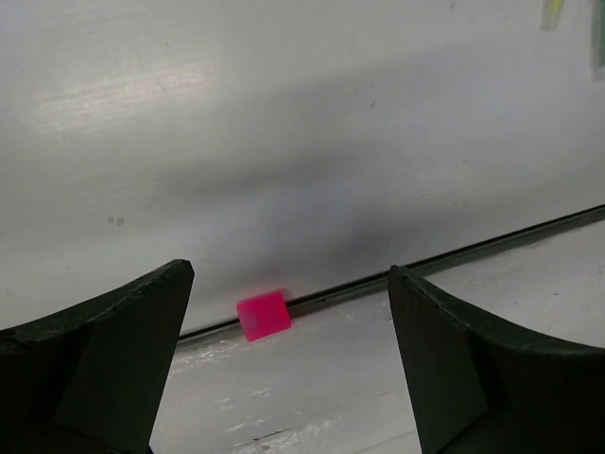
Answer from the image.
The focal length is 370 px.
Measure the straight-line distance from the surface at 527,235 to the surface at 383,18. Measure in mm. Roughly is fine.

That's roughly 182 mm.

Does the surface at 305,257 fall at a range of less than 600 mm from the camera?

yes

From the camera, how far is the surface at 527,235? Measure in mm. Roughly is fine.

268 mm or so.

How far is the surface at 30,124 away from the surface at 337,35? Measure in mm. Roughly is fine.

It comes to 170 mm.

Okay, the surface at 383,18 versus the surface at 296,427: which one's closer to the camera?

The nearer one is the surface at 383,18.

